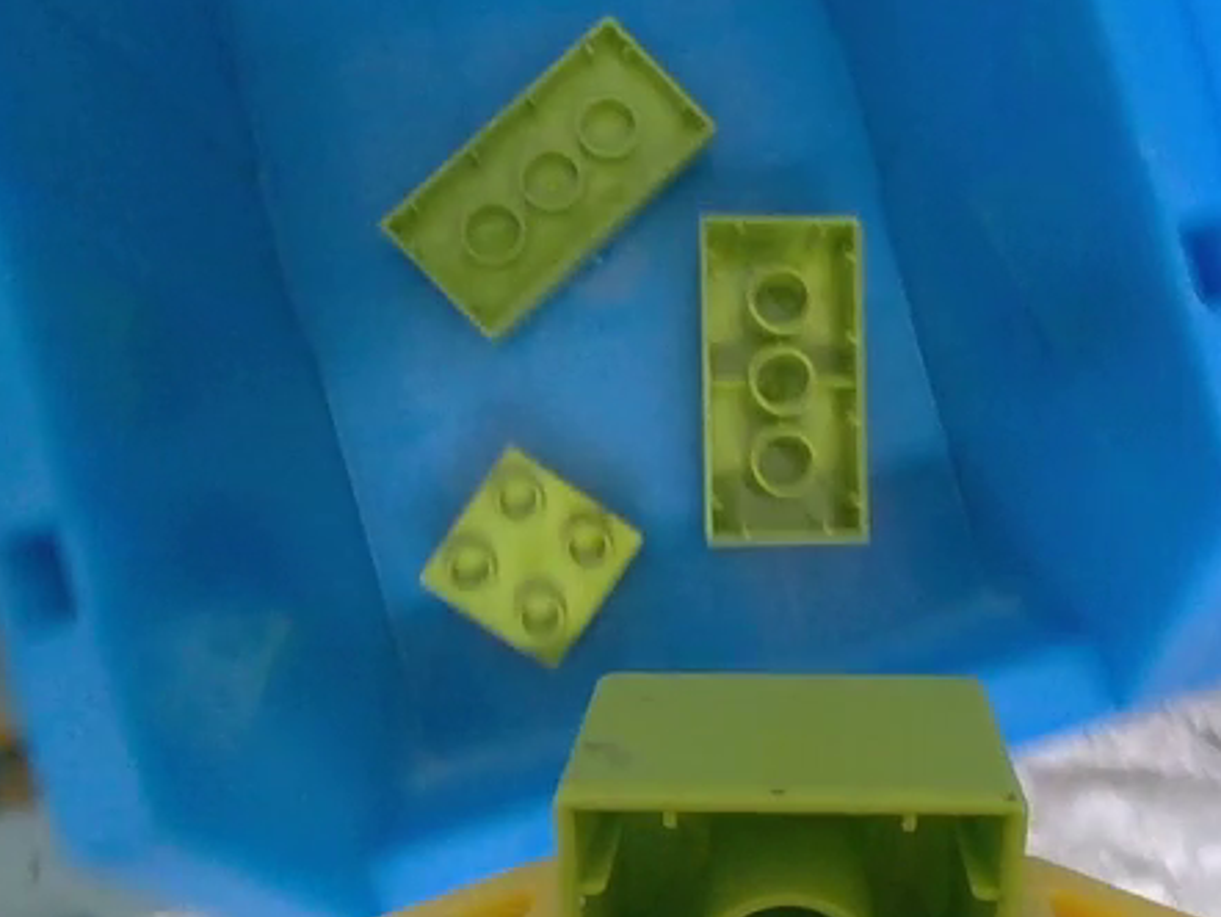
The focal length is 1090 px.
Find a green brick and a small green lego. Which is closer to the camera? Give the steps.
Green brick: at (791, 852), depth ≈ 7.5 cm
Small green lego: at (531, 556), depth ≈ 20.9 cm
Comparison: 7.5 < 20.9
Answer: green brick
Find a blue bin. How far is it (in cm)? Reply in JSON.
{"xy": [164, 78], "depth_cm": 18.1}
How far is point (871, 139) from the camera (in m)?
0.234
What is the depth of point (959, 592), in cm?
23.6
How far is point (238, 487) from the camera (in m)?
0.166
